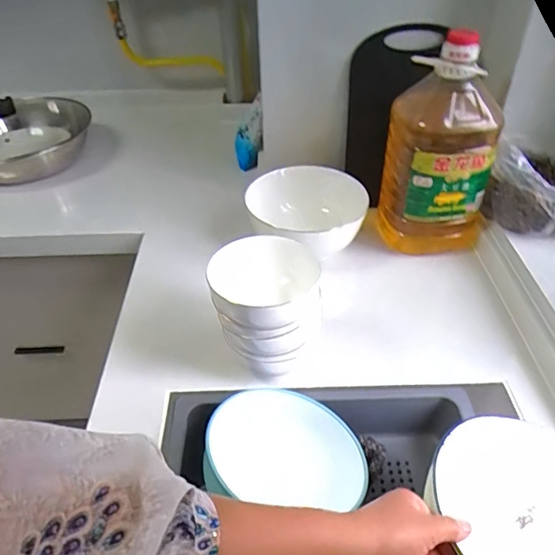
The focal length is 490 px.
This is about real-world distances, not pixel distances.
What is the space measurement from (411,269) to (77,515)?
689 millimetres

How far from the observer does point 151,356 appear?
0.772m

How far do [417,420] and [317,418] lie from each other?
5.57 inches

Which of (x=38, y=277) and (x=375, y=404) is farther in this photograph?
(x=38, y=277)

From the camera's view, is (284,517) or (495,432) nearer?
(284,517)

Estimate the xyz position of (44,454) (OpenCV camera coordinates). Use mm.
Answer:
(-154, 118, 324)

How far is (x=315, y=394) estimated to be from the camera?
2.142ft

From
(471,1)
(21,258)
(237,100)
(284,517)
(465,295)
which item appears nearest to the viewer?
(284,517)

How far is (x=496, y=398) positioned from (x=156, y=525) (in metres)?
0.509

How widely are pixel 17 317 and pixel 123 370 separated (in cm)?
54.7

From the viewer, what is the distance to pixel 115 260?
101.4 cm

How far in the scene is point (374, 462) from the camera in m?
0.635

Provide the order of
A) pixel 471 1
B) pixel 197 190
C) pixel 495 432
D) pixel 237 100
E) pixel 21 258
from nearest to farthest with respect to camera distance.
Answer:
pixel 495 432, pixel 471 1, pixel 21 258, pixel 197 190, pixel 237 100

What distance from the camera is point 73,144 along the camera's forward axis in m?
1.074

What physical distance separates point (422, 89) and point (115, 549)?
2.245 ft

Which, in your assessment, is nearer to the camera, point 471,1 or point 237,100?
point 471,1

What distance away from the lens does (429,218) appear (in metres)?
0.805

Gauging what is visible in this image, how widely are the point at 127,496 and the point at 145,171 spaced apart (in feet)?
2.927

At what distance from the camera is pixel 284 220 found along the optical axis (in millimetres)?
912

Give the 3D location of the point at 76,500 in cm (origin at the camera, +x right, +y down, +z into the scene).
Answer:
(-12.8, 14.3, 31.3)

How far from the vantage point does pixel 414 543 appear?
1.264 feet

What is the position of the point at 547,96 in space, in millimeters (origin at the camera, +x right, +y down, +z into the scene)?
(413, -278, 749)

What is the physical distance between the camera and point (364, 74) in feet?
2.665
